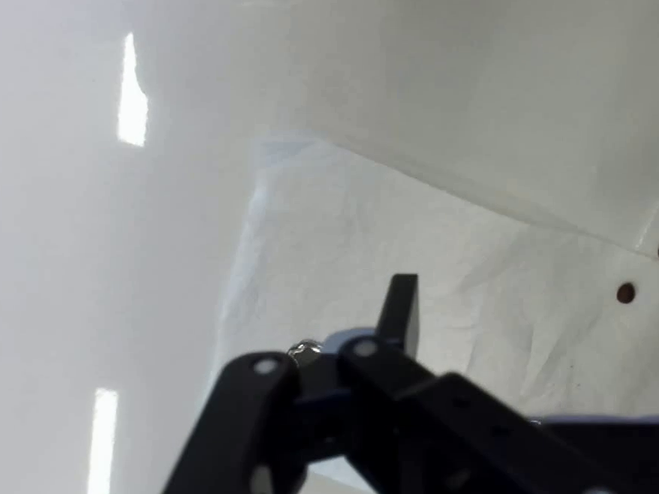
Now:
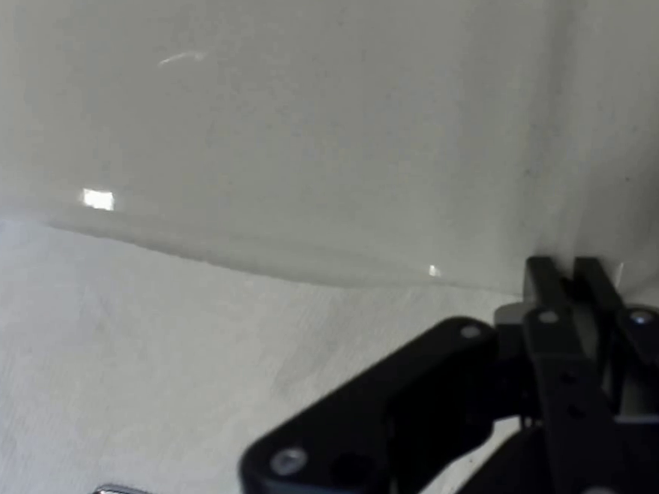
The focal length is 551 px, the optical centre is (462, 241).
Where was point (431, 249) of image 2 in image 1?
[593, 209]
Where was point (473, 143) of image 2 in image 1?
[643, 141]
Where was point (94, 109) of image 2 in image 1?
[396, 73]
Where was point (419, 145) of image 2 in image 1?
[606, 135]
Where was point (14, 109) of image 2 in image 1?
[342, 63]
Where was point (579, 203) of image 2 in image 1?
out of view
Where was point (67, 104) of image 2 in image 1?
[379, 66]
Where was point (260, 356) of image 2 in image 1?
[452, 264]
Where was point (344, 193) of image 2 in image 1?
[545, 159]
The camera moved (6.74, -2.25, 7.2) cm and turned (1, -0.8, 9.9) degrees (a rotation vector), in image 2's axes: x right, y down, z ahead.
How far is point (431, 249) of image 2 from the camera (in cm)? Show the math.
Same point in image 1: (593, 209)
Lens distortion: small
Without the rotation = (593, 209) rotated by (-1, 0.8, -9.9) degrees = (594, 196)
Parallax in x = 594 - 431 = 163 px
Pixels from centre = 594 - 462 = 132 px
Depth = (focal length * move right - pixels from centre * move ahead) / parallax = (551 * 6.74 - 132 * 7.2) / 163 = (3713.74 - 950.4) / 163 = 2763.34 / 163 = 17.0 cm
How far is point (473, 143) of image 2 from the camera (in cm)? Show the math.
Same point in image 1: (643, 141)
Lens distortion: small
Without the rotation = (643, 141) rotated by (-1, 0.8, -9.9) degrees = (632, 120)
Parallax in x = 632 - 473 = 159 px
Pixels from centre = 632 - 462 = 170 px
Depth = (focal length * move right - pixels from centre * move ahead) / parallax = (551 * 6.74 - 170 * 7.2) / 159 = (3713.74 - 1224) / 159 = 2489.74 / 159 = 15.7 cm
